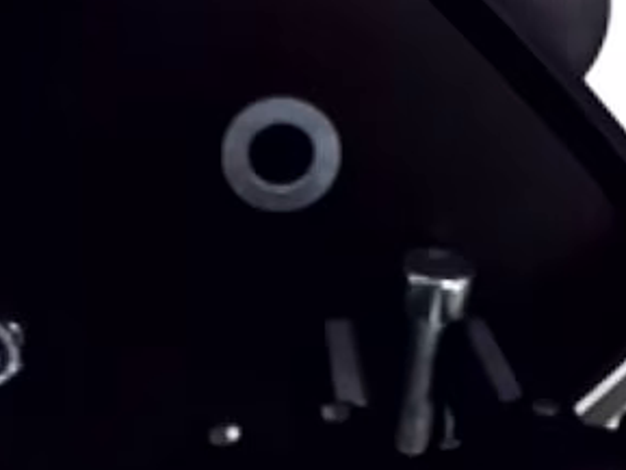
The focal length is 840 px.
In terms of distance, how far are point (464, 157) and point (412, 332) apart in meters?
0.038

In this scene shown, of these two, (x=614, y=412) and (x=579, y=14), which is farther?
(x=614, y=412)

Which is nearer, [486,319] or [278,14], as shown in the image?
[278,14]

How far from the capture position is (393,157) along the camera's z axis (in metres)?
0.166

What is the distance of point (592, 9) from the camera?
0.154m

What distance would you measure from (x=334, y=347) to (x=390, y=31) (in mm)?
63

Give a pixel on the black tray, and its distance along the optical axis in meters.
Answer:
(107, 187), 0.162 meters

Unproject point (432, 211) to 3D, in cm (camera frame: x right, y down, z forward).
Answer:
(2.5, -0.5, 17.2)

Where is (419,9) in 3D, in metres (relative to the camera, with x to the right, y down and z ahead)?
(0.021, -0.043, 0.156)

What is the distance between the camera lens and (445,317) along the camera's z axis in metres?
0.167

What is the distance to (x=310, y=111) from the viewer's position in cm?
16.1

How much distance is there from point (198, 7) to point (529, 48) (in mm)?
63

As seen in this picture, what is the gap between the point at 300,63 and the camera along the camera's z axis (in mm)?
158

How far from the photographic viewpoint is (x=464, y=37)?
158 mm

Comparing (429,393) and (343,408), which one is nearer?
(343,408)

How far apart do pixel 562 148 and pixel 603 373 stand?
0.052 metres

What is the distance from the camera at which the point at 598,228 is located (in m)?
0.175

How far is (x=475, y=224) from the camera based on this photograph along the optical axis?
0.568 ft
